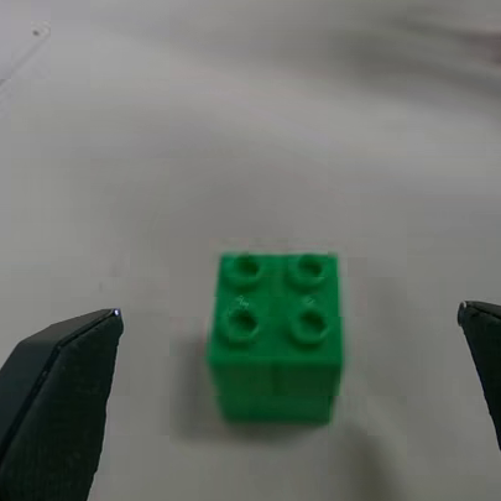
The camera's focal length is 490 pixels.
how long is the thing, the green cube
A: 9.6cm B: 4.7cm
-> B: 4.7cm
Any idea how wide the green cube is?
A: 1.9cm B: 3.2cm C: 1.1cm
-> B: 3.2cm
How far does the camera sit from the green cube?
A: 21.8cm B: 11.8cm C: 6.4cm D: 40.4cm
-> B: 11.8cm
